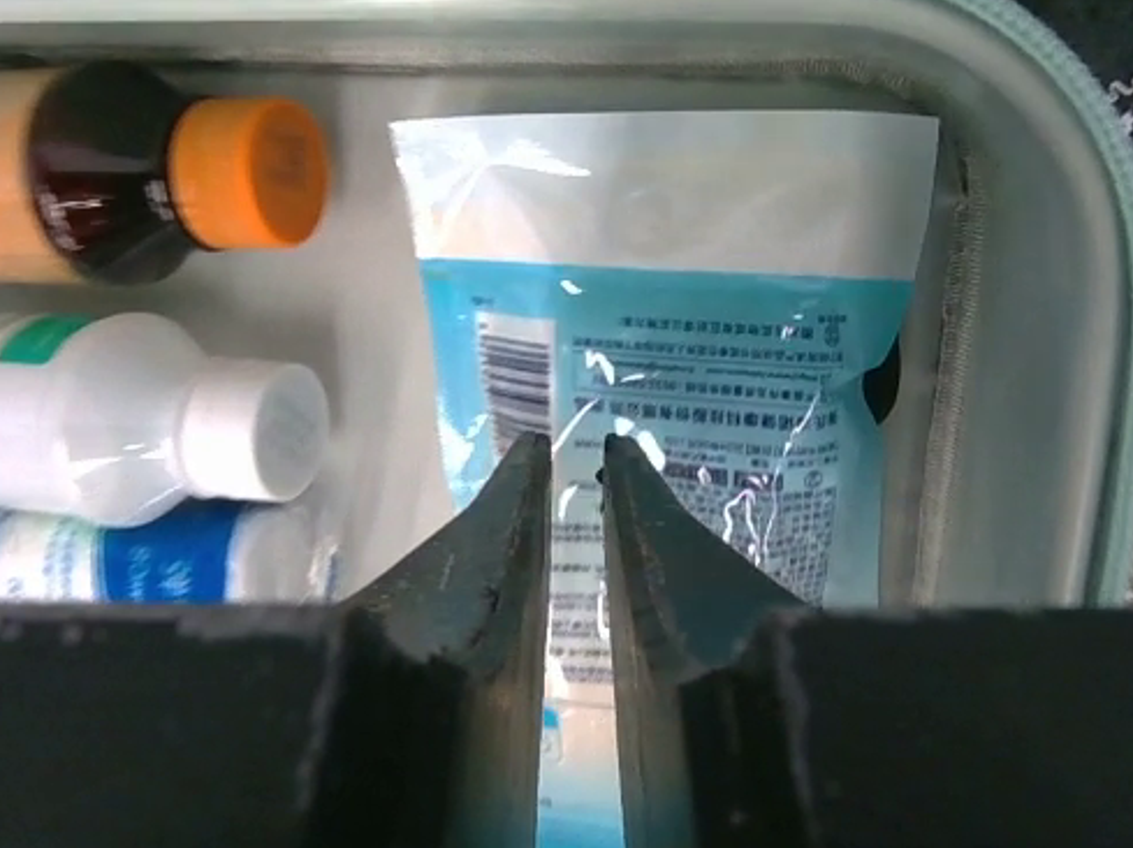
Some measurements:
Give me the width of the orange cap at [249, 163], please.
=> Somewhere near 2.9 centimeters.
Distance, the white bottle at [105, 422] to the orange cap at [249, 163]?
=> I'd say 6.2 centimeters.
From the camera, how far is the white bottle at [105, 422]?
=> I'd say 17.8 centimeters.
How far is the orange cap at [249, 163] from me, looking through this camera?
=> The orange cap at [249, 163] sits about 16.0 centimeters away.
